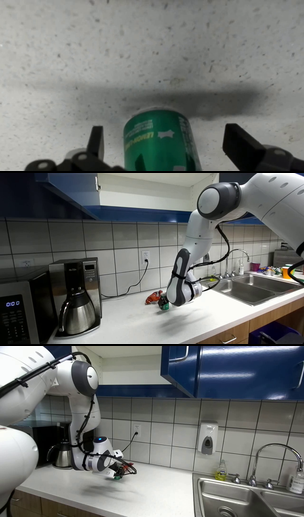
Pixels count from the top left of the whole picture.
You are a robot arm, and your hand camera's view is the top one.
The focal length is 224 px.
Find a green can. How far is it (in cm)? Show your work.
Position in the image: (160, 138)
Edges: (123, 149), (195, 143)
Apparent size = √((195 − 123)² + (149 − 143)²) = 72 px
True size ≈ 5.4 cm
Distance = focal length × true size / apparent size = 224 × 5.4 / 72 = 16.8 cm
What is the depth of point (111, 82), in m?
0.158
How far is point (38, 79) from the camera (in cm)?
15.4
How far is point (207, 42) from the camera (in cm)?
13.5
